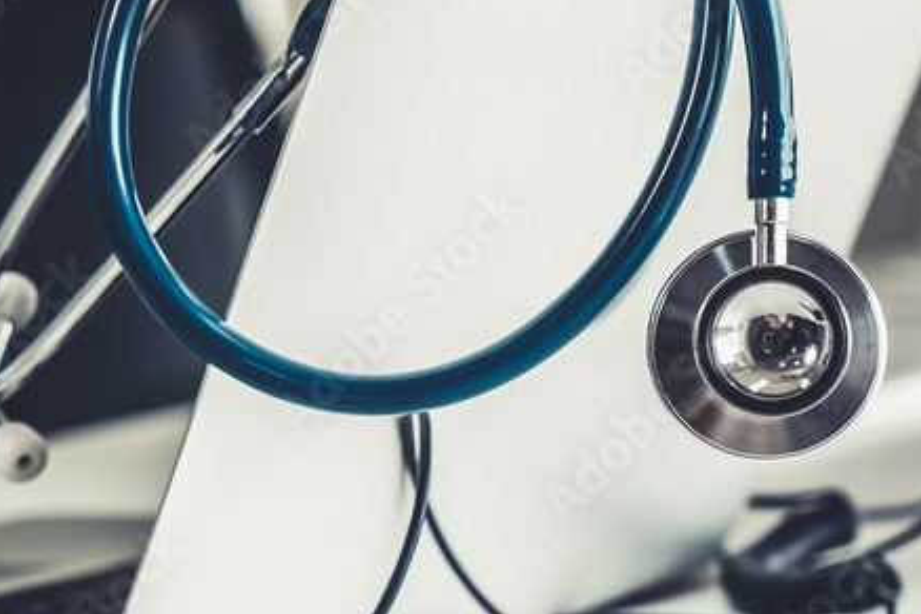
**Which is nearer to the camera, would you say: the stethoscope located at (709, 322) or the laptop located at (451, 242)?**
The stethoscope

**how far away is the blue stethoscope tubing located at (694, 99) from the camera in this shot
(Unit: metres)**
About 0.585 m

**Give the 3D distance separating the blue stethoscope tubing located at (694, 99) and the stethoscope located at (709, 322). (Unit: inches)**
About 2.9 in

